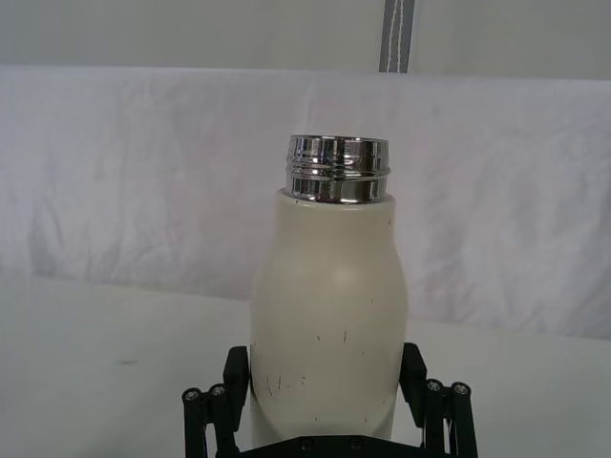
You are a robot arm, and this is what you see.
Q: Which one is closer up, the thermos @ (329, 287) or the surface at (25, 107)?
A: thermos @ (329, 287)
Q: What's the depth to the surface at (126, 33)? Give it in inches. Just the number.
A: 30.0
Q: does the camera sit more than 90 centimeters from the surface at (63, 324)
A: no
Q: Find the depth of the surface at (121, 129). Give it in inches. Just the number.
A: 21.6
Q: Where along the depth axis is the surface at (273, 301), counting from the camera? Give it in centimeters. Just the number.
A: 14.1
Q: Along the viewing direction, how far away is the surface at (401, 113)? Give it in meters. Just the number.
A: 0.483
